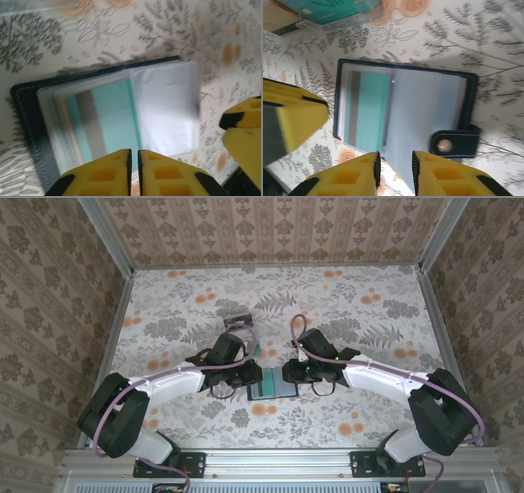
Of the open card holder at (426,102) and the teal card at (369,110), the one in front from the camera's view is the open card holder.
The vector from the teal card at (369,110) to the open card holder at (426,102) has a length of 6.4cm.
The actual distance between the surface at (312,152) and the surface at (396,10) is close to 23.3cm.
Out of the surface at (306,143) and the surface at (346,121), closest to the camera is the surface at (346,121).
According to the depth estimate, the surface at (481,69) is 12.6cm from the camera.
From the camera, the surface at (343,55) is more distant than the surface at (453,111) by 7.2cm.
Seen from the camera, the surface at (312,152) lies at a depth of 24.5cm.
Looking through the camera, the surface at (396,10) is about 16.0cm away.
